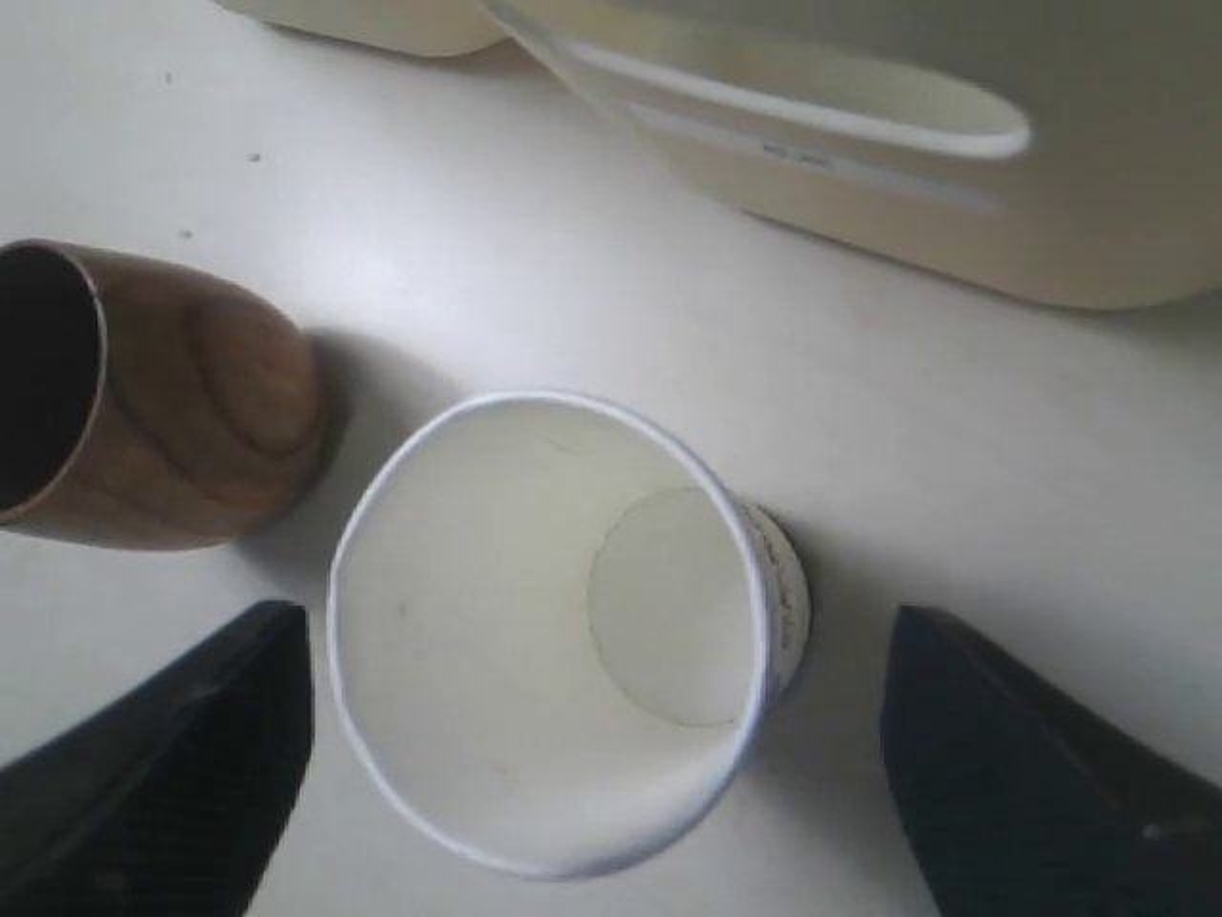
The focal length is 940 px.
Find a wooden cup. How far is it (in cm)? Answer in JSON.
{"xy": [163, 411], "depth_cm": 21.1}
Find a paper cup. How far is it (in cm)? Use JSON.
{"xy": [569, 625], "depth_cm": 22.3}
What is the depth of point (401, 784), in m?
0.15
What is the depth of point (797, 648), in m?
0.19
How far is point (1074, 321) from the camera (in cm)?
19.6
